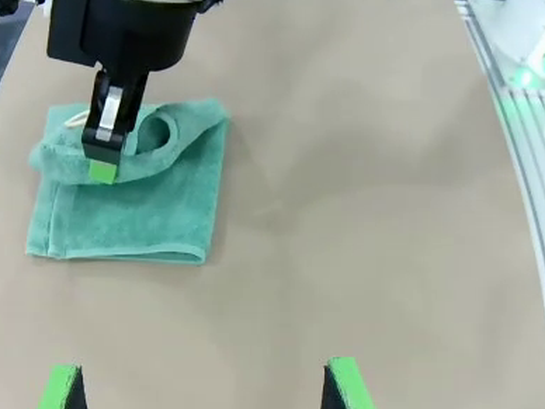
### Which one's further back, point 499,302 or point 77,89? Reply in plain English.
From the camera's viewpoint, the farther of point 499,302 and point 77,89 is point 77,89.

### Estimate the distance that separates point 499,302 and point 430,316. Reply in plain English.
A straight line from point 499,302 to point 430,316 would be 7.3 cm long.

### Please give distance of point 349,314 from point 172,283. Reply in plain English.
The straight-line distance between point 349,314 and point 172,283 is 15.5 cm.

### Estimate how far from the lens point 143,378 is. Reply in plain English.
The camera sees point 143,378 at a depth of 38.6 cm.

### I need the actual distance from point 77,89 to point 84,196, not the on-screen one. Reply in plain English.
Between point 77,89 and point 84,196, the distance is 15.7 cm.

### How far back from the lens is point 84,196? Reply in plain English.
From the viewpoint of this photo, point 84,196 is 47.1 cm away.

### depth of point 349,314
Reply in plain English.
The picture puts point 349,314 at a depth of 42.3 cm.

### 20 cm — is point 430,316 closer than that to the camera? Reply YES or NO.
NO.

